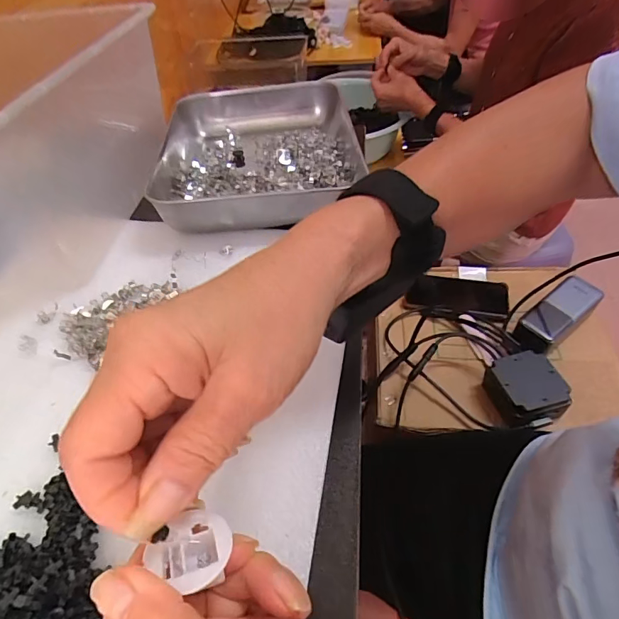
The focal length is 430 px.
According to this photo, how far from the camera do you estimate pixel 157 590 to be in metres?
0.146

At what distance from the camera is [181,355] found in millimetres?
145

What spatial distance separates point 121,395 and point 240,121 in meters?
0.487

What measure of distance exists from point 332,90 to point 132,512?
51.4 cm

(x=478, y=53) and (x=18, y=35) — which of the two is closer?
(x=18, y=35)

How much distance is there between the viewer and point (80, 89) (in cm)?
49.9

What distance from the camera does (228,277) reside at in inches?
6.70

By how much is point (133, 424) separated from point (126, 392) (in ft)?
0.039

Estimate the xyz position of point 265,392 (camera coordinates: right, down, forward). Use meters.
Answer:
(-0.016, 0.029, 0.152)

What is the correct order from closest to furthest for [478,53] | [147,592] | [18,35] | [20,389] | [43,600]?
1. [147,592]
2. [43,600]
3. [20,389]
4. [18,35]
5. [478,53]

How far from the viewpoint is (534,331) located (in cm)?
59.1

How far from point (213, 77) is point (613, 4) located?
1082mm

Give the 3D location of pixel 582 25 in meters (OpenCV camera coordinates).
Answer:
(0.389, -0.406, 0.610)

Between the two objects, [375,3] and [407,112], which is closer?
[407,112]

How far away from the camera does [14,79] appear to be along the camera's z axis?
0.509 metres

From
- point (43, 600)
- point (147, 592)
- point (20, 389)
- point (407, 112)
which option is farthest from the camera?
point (407, 112)

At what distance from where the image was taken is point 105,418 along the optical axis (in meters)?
0.139

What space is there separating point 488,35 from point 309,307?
1.628 meters

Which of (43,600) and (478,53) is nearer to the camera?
(43,600)

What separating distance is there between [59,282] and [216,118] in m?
0.298

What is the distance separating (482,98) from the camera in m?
0.920

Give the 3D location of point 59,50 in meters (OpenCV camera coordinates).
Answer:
(-0.277, -0.287, 0.473)

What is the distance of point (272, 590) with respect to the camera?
171 mm
